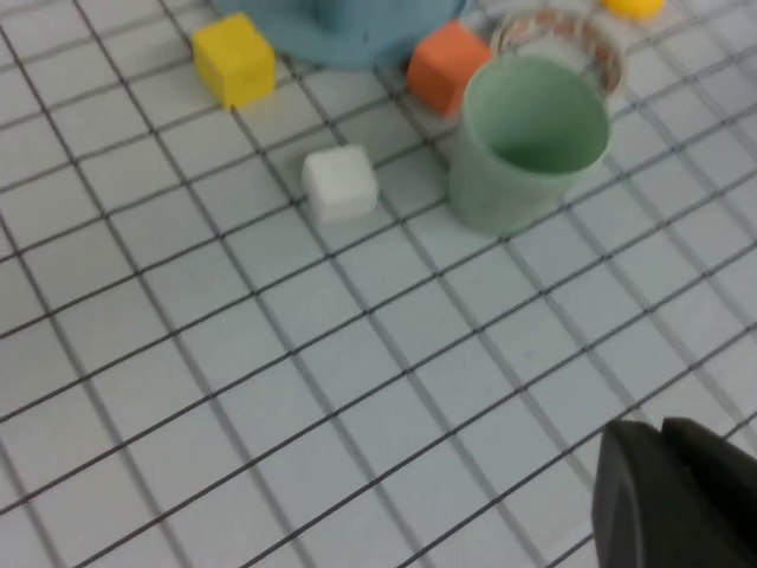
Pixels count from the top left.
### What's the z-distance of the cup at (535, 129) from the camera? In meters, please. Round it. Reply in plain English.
Looking through the camera, the cup at (535, 129) is about 0.43 m away.

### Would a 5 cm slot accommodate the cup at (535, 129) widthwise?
no

